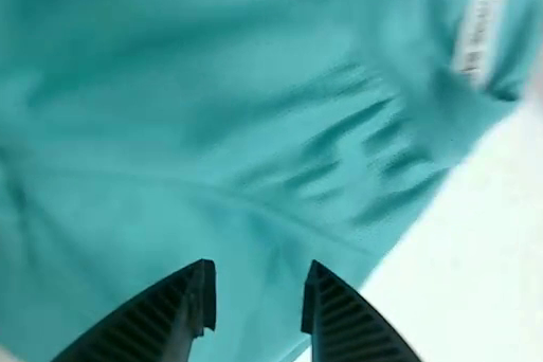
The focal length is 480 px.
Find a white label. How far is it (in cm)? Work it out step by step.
Position in the image: (476, 41)
Endpoints: (464, 19), (498, 26)
Span in the image = √((498 − 464)² + (26 − 19)²) = 35 px
Real span ≈ 1.3 cm
Depth = focal length × real span / span in the image = 480 × 1.3 / 35 = 17.8 cm
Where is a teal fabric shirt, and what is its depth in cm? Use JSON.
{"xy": [142, 115], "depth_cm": 17.5}
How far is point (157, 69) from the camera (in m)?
0.173
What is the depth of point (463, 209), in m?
0.187
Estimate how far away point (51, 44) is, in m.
0.170
